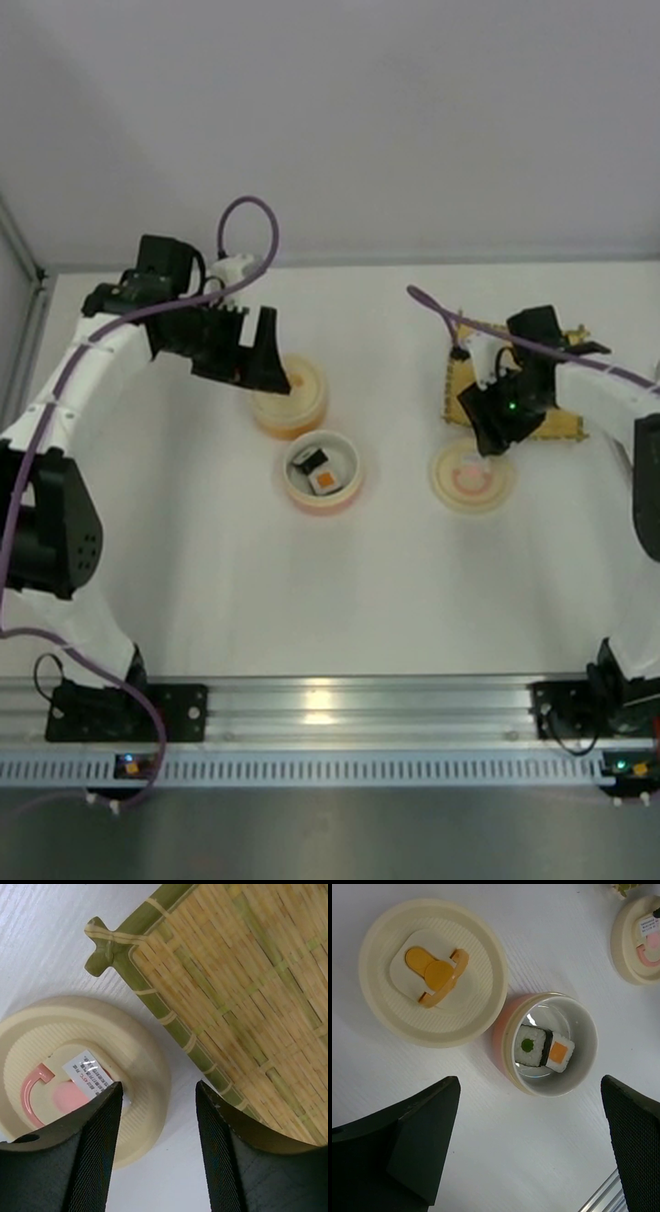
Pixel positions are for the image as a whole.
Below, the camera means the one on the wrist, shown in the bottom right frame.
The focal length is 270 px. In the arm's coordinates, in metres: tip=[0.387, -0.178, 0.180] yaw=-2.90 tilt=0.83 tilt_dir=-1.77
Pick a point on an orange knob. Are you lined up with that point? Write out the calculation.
Orange knob: at (434, 969)
Where the gripper would land if it went straight down: (468, 1047)
Gap right in the image ≈ -0.038 m
Gap up in the image ≈ 0.071 m
Image right, in the arm's axes = (cos(yaw), sin(yaw)) = (cos(-2.90), sin(-2.90)) = (-0.971, -0.239)
Image up, in the arm's axes = (-sin(yaw), cos(yaw)) = (0.239, -0.971)
Move = gap right * image right + gap up * image up = -0.038 * (-0.971, -0.239) + 0.071 * (0.239, -0.971) = (0.054, -0.060) m
Goal = tip + move = (0.387, -0.178) + (0.054, -0.060) = (0.441, -0.238) m
Distance to move = sqrt(0.054^2 + (-0.060)^2) = 0.081 m
Lined up (within 0.02 m)? 0.081 >= 0.02, so no
